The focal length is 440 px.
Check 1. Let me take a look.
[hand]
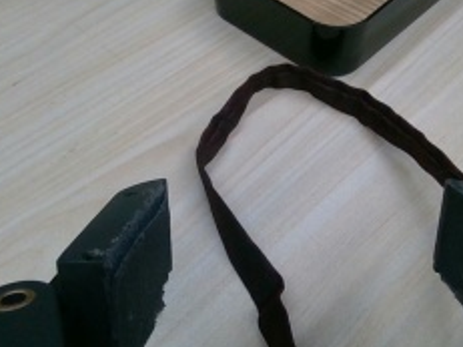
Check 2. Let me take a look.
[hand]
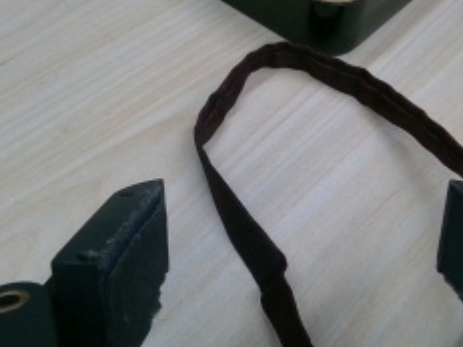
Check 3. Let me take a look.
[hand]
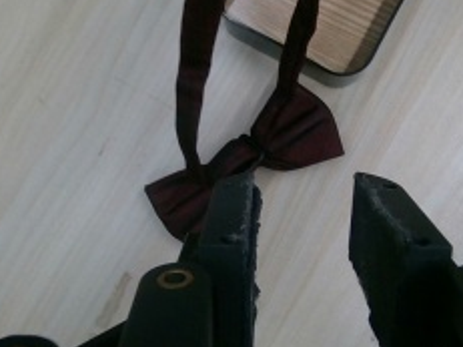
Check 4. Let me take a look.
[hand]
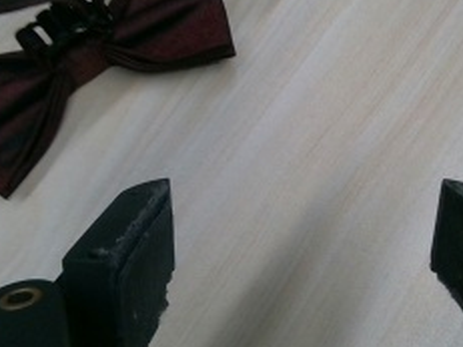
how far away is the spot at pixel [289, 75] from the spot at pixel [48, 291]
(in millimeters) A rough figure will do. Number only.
136
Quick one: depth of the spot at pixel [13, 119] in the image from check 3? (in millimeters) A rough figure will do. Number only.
293
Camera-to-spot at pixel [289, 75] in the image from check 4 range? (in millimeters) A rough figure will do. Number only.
181
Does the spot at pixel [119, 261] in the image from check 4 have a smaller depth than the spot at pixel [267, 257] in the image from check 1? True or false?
true
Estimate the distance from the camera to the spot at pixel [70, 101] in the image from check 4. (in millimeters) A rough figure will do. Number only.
183
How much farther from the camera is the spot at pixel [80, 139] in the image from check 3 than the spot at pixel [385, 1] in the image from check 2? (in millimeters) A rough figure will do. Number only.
82
